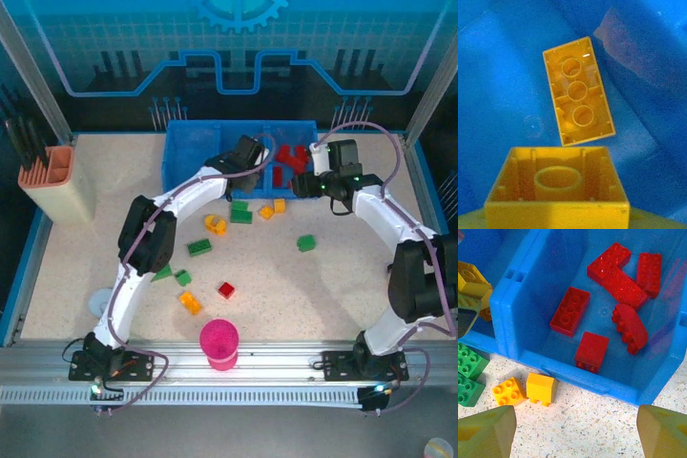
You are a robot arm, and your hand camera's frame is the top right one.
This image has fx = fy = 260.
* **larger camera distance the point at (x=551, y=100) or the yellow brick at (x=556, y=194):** the point at (x=551, y=100)
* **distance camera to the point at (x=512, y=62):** 19.7 centimetres
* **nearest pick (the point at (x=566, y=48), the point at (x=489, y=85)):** the point at (x=566, y=48)
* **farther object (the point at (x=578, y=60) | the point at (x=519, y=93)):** the point at (x=519, y=93)
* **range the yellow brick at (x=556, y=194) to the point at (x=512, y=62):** 14.9 centimetres
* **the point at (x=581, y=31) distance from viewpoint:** 16.8 centimetres
